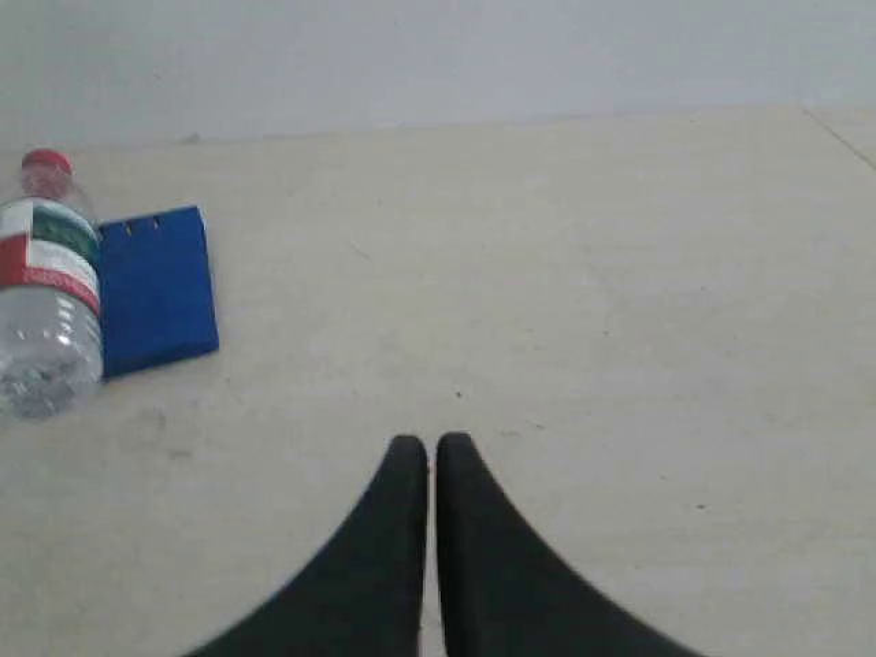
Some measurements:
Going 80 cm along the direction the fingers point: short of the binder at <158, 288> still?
no
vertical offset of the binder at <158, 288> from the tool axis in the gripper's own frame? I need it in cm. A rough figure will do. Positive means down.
8
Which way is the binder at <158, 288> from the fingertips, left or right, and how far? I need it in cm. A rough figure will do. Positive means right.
-18
